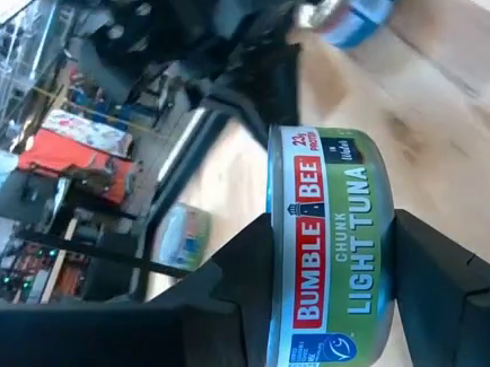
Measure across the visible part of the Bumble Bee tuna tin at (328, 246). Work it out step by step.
Physical span ~ 2.9 cm
Endpoints: (275, 246), (388, 247)
Span in pixels = sqrt((388 - 275)**2 + (247 - 246)**2) = 113 px
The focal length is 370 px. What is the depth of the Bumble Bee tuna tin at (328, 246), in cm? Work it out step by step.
Depth = focal length * physical span / span in pixels = 370 * 2.9 / 113 = 9.5 cm
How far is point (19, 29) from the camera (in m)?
3.74
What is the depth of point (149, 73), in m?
0.20
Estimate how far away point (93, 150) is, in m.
4.13
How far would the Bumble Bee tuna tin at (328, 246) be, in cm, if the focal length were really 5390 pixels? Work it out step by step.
Depth = focal length * physical span / span in pixels = 5390 * 2.9 / 113 = 138.3 cm
